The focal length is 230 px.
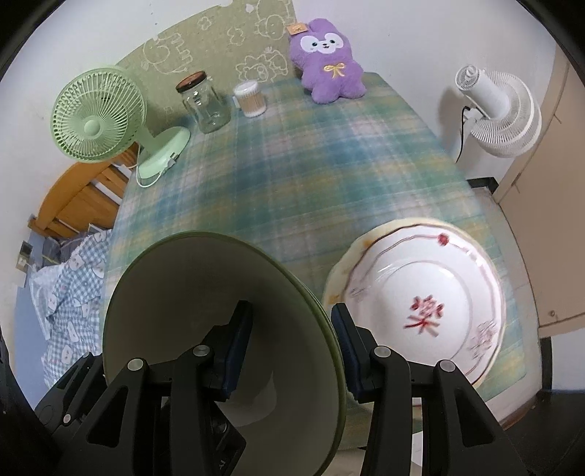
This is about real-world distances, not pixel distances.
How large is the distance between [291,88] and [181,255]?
0.535 metres

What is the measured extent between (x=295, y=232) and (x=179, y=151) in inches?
14.48

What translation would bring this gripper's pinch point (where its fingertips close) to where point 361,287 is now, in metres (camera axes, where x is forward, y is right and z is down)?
(0.072, 0.064, -0.002)

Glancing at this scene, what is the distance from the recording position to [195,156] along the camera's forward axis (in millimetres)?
421

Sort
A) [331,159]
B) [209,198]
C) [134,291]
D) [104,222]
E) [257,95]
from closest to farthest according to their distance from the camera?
[134,291]
[331,159]
[209,198]
[257,95]
[104,222]

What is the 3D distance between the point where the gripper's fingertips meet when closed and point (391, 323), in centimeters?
12.7

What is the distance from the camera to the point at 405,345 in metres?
0.188

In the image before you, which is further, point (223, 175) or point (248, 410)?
point (223, 175)

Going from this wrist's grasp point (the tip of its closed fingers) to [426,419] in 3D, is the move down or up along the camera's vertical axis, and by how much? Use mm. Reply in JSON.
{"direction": "down", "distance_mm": 25}

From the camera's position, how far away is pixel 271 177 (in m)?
0.344

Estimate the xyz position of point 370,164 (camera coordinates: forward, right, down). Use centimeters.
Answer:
(31.1, 12.2, -13.1)

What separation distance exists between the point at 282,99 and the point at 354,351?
53.5 centimetres

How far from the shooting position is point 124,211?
16.65 inches

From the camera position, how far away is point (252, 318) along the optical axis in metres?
0.112

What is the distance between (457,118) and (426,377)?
93.1cm

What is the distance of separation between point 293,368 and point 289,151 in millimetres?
340

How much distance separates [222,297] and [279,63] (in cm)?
57.5

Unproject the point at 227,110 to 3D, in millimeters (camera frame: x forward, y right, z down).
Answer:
(438, -146, -327)

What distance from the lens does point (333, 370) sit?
6.3 cm

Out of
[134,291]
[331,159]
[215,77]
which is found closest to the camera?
[134,291]

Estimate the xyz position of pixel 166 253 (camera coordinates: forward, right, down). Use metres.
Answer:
(0.097, -0.060, 0.001)

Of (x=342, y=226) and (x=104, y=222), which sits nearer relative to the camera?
(x=342, y=226)

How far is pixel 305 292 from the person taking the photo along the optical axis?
69 mm

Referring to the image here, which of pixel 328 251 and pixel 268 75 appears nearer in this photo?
pixel 328 251

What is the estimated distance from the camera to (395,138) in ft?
1.055

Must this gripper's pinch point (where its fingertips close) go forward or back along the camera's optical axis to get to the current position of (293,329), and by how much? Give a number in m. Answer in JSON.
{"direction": "back", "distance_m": 0.034}

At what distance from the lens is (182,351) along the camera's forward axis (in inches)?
4.79
